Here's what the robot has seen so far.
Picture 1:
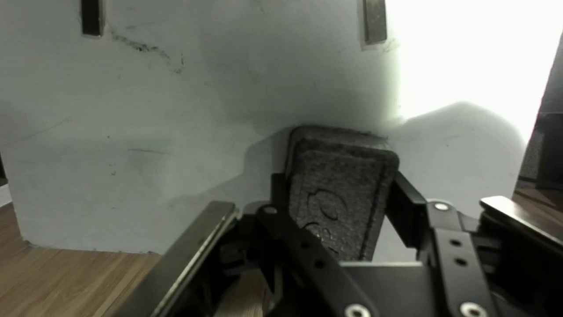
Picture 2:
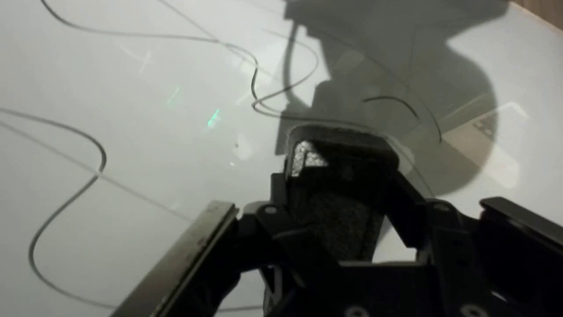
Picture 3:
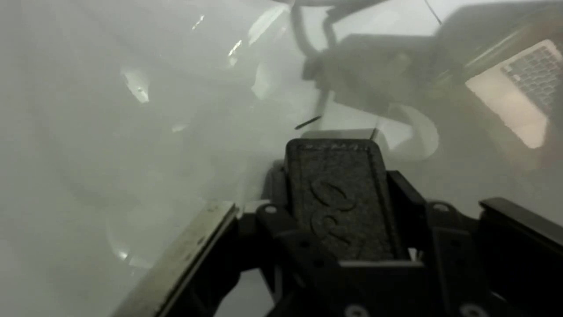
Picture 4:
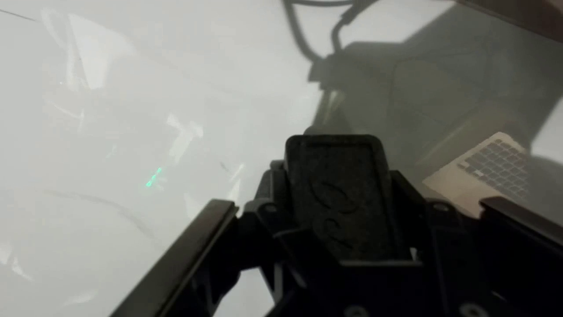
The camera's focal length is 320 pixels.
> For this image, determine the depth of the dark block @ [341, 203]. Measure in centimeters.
~14.3cm
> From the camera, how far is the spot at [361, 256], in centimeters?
~13.0cm
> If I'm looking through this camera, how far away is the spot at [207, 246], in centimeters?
~9.9cm
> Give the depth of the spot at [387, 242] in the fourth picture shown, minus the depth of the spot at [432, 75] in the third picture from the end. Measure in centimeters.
-24.3cm
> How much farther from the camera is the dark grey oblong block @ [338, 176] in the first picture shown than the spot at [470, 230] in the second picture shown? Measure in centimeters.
3.0cm
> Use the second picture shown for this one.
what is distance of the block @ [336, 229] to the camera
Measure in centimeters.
~15.0cm
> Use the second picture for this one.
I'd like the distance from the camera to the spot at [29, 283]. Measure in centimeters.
~19.0cm
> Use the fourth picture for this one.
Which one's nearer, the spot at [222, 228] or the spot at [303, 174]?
The spot at [222, 228]
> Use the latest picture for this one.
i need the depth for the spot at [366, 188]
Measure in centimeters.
~14.8cm
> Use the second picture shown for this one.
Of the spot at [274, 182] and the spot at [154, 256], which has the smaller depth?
The spot at [274, 182]
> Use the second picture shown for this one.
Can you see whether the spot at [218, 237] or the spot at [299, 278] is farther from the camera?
The spot at [218, 237]
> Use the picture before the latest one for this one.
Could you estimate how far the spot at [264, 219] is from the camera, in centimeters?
~11.6cm
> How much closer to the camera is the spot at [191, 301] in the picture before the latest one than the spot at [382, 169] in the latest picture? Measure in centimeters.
7.1cm
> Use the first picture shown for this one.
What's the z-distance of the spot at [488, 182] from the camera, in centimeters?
~17.1cm
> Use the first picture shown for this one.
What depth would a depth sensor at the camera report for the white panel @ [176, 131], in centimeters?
~18.0cm
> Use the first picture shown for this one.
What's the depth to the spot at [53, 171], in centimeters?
~19.4cm
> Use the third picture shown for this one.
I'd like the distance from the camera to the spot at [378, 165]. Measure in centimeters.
~15.8cm
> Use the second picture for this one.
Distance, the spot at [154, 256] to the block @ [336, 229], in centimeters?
~13.1cm
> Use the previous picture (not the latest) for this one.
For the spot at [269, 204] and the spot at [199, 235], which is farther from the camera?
The spot at [269, 204]
